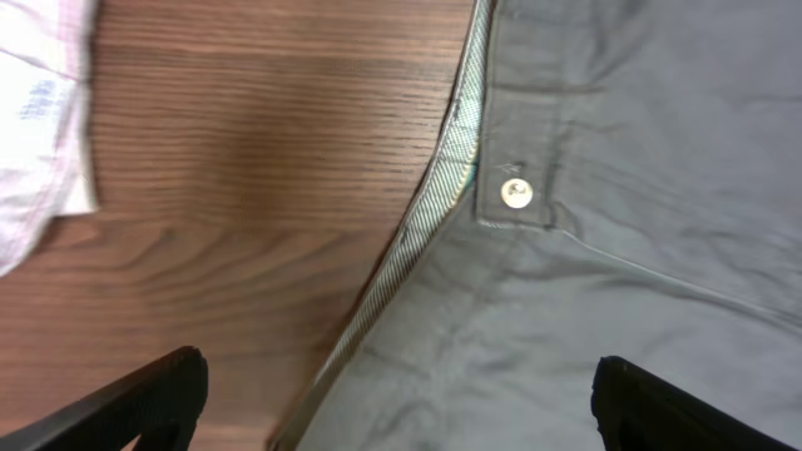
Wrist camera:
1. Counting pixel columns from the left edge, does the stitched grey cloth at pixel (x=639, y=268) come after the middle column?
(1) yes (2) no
1
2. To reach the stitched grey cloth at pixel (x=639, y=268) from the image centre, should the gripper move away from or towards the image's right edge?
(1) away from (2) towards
2
